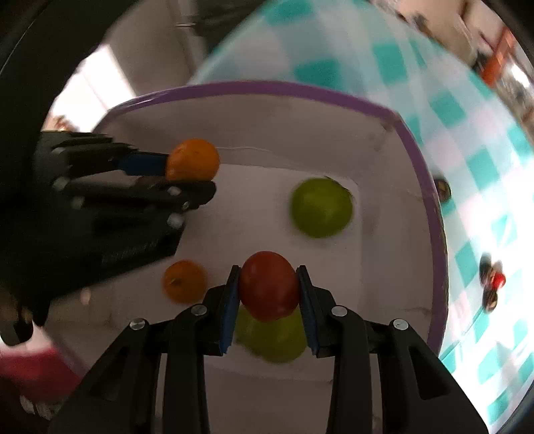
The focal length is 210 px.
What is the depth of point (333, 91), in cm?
13.1
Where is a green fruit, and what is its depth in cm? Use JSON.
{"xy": [321, 205], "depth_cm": 16.8}
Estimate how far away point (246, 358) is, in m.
0.177
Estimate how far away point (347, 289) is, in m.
0.194
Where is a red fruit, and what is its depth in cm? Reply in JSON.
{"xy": [269, 291], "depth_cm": 10.0}
